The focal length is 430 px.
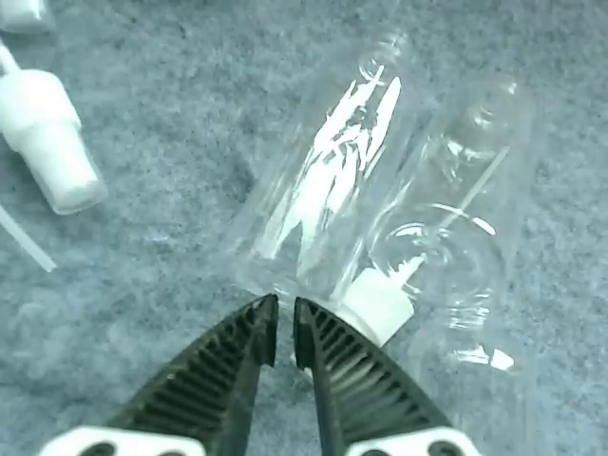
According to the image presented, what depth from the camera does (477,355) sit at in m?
0.158

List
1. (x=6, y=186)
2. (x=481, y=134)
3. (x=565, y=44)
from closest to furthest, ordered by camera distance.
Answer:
(x=6, y=186) < (x=481, y=134) < (x=565, y=44)

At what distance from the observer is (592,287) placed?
182 mm

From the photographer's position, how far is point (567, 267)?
7.14 inches

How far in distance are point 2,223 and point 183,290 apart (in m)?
0.057

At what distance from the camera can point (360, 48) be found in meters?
0.184

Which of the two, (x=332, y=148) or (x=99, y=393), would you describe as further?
(x=332, y=148)

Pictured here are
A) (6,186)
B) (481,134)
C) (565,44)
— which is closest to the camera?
(6,186)

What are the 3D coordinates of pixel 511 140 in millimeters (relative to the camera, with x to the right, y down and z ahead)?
(88, -40, 193)

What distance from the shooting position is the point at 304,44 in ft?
0.583

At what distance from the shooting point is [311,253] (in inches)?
5.99

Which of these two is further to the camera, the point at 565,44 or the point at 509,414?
the point at 565,44

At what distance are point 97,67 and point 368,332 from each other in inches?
5.10

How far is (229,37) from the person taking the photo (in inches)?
6.65

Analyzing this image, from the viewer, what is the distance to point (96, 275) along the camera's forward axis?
132 mm

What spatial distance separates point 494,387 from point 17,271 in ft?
0.533

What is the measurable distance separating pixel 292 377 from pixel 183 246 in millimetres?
56

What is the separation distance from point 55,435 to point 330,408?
85 mm

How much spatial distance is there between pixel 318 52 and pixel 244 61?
32mm

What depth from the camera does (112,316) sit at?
13.0 cm

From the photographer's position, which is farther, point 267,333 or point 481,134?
point 481,134

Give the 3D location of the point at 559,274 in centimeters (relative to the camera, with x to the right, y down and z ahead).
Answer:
(10.1, 1.9, 17.9)

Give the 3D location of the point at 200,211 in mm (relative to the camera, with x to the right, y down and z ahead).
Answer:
(-39, -6, 146)
